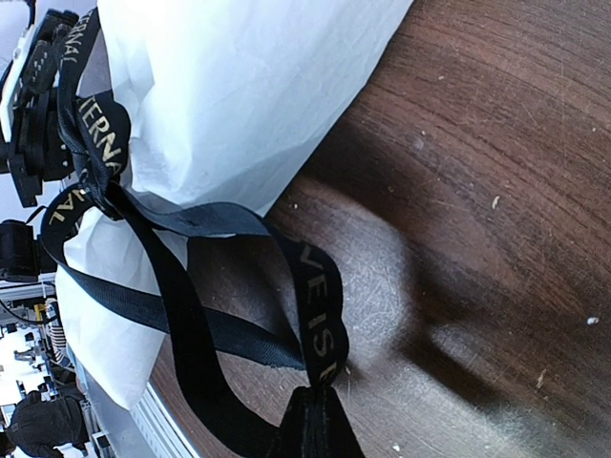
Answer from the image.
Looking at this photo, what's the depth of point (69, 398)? Approximately 200.5cm.
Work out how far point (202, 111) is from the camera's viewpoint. Somewhere near 8.3cm.
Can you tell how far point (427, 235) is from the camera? Somewhere near 10.1cm.
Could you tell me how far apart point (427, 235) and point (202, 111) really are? About 7.9cm, straight-line.
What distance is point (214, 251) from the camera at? I'd estimate 17.4cm.
